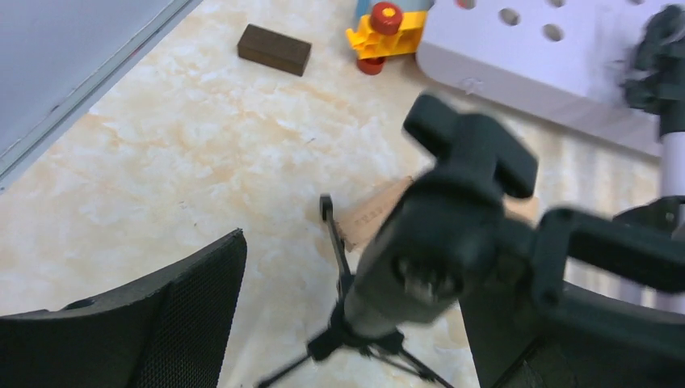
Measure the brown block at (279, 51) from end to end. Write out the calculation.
Real span ≈ 6.1 cm
Endpoints: (239, 38), (307, 61)
Span in pixels = √((307 - 239)² + (61 - 38)²) = 72 px
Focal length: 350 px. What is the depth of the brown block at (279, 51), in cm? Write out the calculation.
Distance from the camera = focal length · real span / span in pixels = 350 · 6.1 / 72 = 29.7 cm
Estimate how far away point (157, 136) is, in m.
0.264
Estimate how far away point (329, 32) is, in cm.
34.6
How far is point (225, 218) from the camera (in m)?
0.249
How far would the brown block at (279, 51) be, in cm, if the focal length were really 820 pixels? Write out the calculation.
Distance from the camera = focal length · real span / span in pixels = 820 · 6.1 / 72 = 69.5 cm
